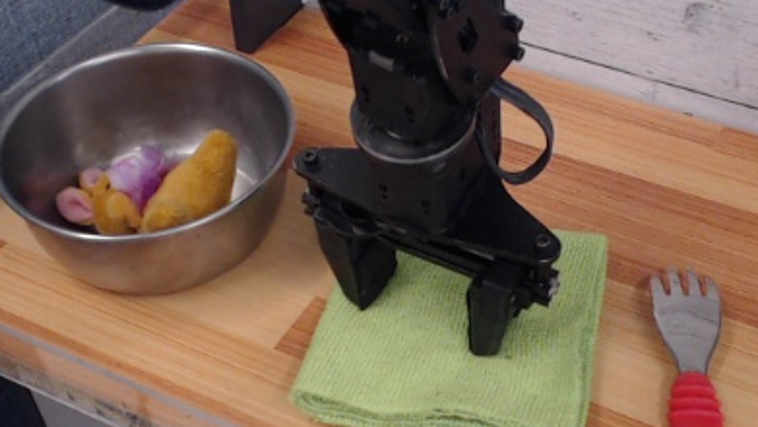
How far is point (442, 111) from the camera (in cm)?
36.0
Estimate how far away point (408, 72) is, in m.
0.34
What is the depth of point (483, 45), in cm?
34.6
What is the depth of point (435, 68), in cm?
34.3
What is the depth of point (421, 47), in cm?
34.2
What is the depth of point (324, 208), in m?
0.43
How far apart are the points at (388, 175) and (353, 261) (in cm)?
6.1
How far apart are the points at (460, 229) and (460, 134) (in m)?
0.04
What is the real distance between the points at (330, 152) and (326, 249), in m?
0.04
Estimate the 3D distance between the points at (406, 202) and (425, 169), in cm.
2.3
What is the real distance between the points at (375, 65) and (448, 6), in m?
0.04
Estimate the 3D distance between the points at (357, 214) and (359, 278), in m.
0.03
